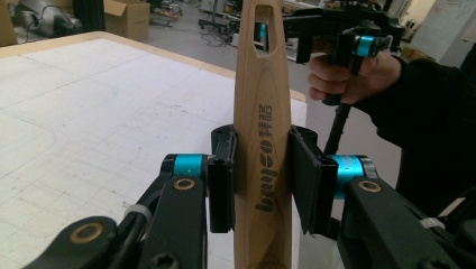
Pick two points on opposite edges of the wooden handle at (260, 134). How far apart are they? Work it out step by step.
Real size ≈ 1.7 cm
Opposite edges: (237, 134), (286, 134)
Size in the image = 286 − 237 = 49 px
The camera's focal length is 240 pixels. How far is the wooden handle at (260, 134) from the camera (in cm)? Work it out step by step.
Distance = focal length × real size ÷ size in the image = 240 × 1.7 ÷ 49 = 8.3 cm
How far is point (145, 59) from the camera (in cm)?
51.7
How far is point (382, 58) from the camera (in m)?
0.278
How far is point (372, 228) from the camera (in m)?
0.055
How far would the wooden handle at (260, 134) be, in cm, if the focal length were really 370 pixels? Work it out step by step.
Distance = focal length × real size ÷ size in the image = 370 × 1.7 ÷ 49 = 12.8 cm
